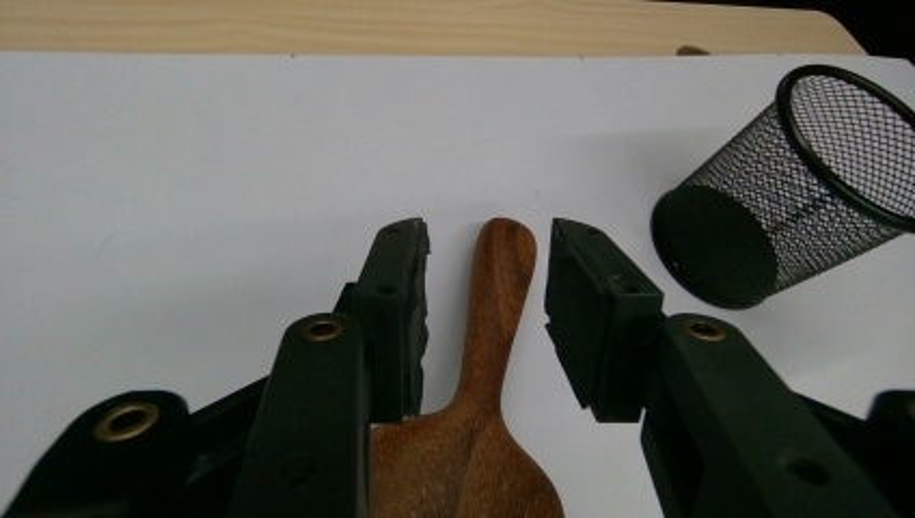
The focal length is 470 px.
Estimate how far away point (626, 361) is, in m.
0.078
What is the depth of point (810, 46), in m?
0.474
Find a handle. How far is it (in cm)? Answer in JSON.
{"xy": [506, 244], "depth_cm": 22.2}
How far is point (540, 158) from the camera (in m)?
0.283
